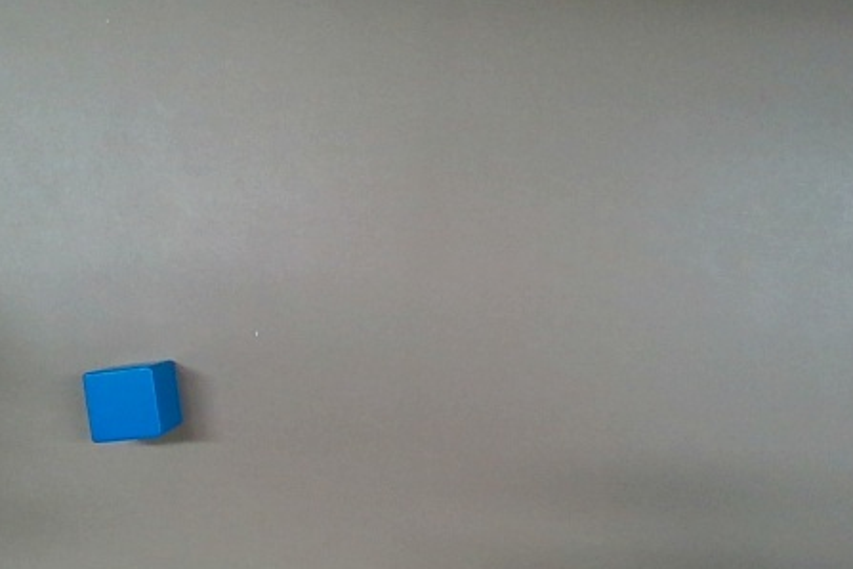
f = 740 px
(1) How wide does the blue block located at (132, 401) measure in mm? Format: JSON
Solution: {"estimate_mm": 62}
(2) What distance is the blue block located at (132, 401) from the camera at in mm? Format: JSON
Solution: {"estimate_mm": 499}
